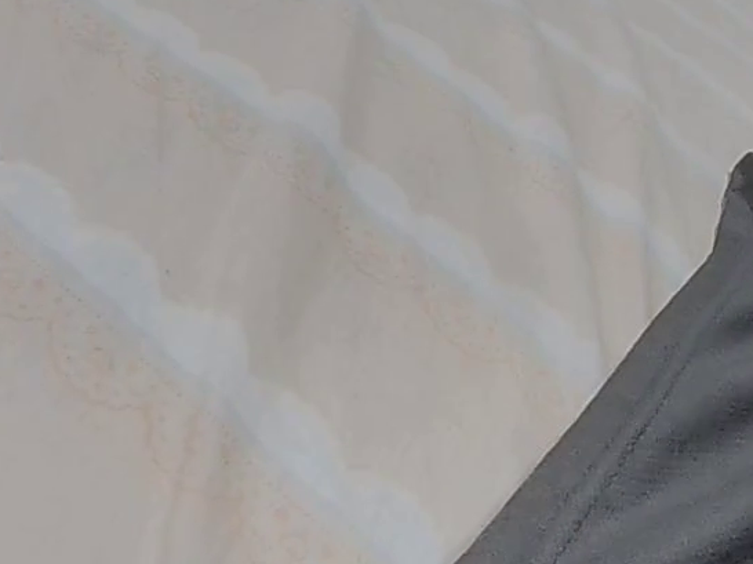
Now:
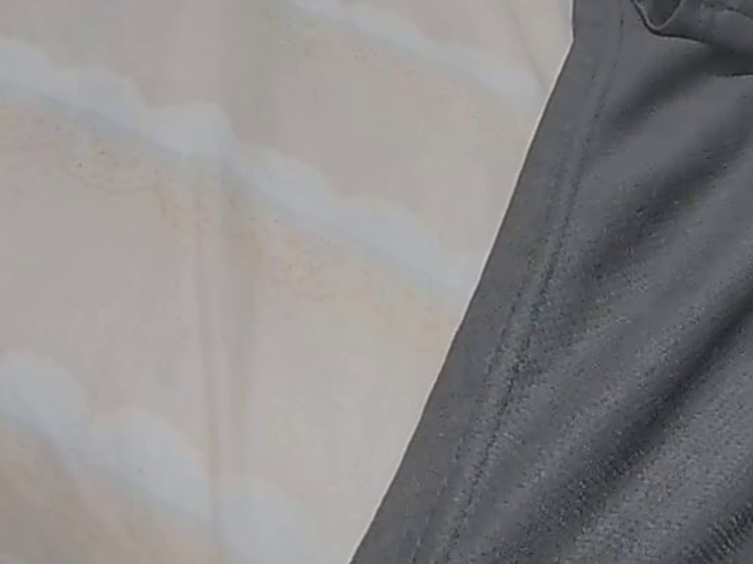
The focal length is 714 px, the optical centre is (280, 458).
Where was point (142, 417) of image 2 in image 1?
out of view
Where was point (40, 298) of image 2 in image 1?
out of view
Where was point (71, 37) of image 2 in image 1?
[104, 184]
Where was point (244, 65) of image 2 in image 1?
[285, 271]
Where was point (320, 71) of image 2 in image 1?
[366, 297]
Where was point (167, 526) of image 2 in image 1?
out of view
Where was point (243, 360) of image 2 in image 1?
out of view
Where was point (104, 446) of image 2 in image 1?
out of view
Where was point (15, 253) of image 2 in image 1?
out of view
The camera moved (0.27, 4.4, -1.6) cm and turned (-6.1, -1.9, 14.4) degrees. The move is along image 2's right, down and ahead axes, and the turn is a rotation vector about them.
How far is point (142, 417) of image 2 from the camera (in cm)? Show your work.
Match in image 1: out of view, so can't triangulate
Estimated depth ≈ 14.4 cm
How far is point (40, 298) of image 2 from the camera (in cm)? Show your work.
Match in image 1: out of view, so can't triangulate
Estimated depth ≈ 14.9 cm
